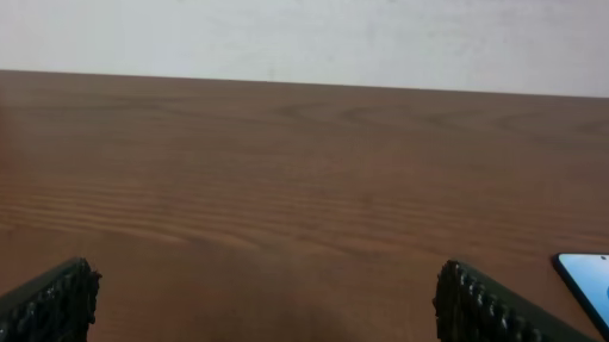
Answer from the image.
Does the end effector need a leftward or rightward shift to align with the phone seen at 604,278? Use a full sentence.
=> Aligning the TCP with the phone seen at 604,278 requires a shift to the right.
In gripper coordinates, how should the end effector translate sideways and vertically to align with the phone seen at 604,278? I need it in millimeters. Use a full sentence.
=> The alignment correction needed for the phone seen at 604,278 in the gripper's frame is 251 millimeters right and 145 millimeters down.
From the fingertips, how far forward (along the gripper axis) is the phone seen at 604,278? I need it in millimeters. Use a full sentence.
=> The phone seen at 604,278 lies ahead of the gripper tips, along the gripper axis, by 143 millimeters.
